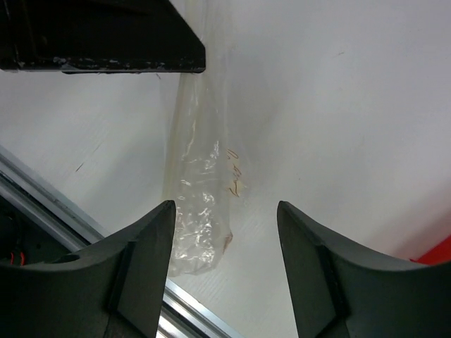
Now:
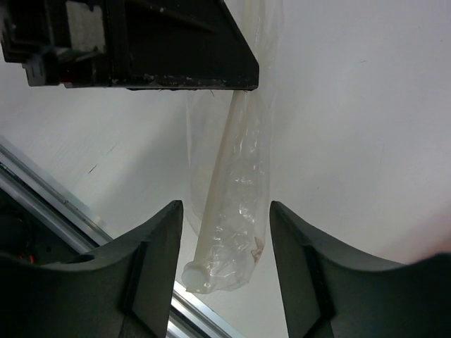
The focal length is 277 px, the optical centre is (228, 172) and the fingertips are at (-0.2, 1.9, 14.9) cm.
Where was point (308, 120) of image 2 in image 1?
[286, 114]
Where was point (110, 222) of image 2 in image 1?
[99, 219]
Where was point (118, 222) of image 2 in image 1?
[106, 220]
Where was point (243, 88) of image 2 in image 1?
[188, 70]
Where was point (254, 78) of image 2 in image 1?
[199, 60]
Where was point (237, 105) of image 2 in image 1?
[186, 88]
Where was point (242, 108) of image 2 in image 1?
[192, 92]
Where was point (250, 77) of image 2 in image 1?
[195, 60]
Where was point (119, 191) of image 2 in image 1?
[106, 188]
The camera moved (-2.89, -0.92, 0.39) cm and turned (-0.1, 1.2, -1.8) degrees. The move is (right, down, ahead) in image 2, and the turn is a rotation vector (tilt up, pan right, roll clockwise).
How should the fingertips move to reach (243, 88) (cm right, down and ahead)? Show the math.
Match in image 1: (188, 70)
Lens distortion: small
Without the rotation = (188, 70) rotated by (0.1, -1.2, 1.8) degrees = (185, 68)
Disparity in x = 185 − 243 = -58 px
Pixels from centre = 185 − 228 = -43 px
Depth = (focal length × move right − pixels from centre × move ahead) / disparity = (277 × (-2.89) − (-43) × 0.39) / (-58) = (-800.53 − (-16.77)) / (-58) = -783.76 / (-58) = 13.5 cm
Right of the camera = (x − centre x) × depth / focal length = (243 − 228) × 13.5 / 277 = 0.7 cm
Down from the camera = (y − centre y) × depth / focal length = (88 − 172) × 13.5 / 277 = -4.1 cm
From the fingertips = (right, down, depth) − fingertips = (0.7, -4.1, 13.5) − (-0.2, 1.9, 14.9) = (0.9, -6.0, -1.4) cm
If I closed now, would that point be between the fingertips? no
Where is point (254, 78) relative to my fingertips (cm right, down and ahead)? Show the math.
Match in image 1: (199, 60)
Lens distortion: small
Without the rotation = (199, 60) rotated by (0.1, -1.2, 1.8) degrees = (197, 58)
Disparity in x = 197 − 254 = -57 px
Pixels from centre = 197 − 228 = -31 px
Depth = (focal length × move right − pixels from centre × move ahead) / disparity = (277 × (-2.89) − (-31) × 0.39) / (-57) = (-800.53 − (-12.09)) / (-57) = -788.44 / (-57) = 13.8 cm
Right of the camera = (x − centre x) × depth / focal length = (254 − 228) × 13.8 / 277 = 1.3 cm
Down from the camera = (y − centre y) × depth / focal length = (78 − 172) × 13.8 / 277 = -4.7 cm
From the fingertips = (right, down, depth) − fingertips = (1.3, -4.7, 13.8) − (-0.2, 1.9, 14.9) = (1.5, -6.6, -1.1) cm
If I closed now, would that point be between the fingertips? no
